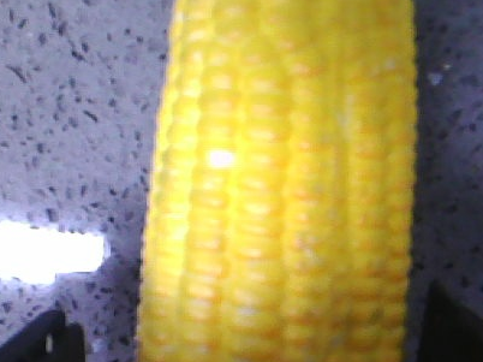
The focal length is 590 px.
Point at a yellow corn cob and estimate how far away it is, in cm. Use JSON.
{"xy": [278, 249], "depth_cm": 8.8}
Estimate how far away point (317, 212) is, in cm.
8.8
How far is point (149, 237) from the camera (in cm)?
9.7
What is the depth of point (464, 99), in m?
0.134
